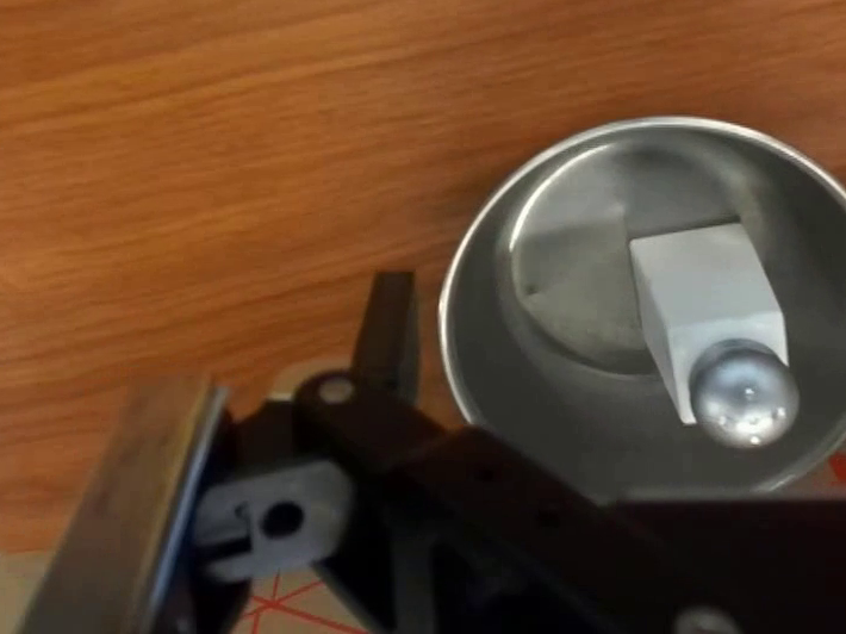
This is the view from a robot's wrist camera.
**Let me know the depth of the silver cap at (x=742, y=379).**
21.3 centimeters

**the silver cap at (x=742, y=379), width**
2.6 centimeters

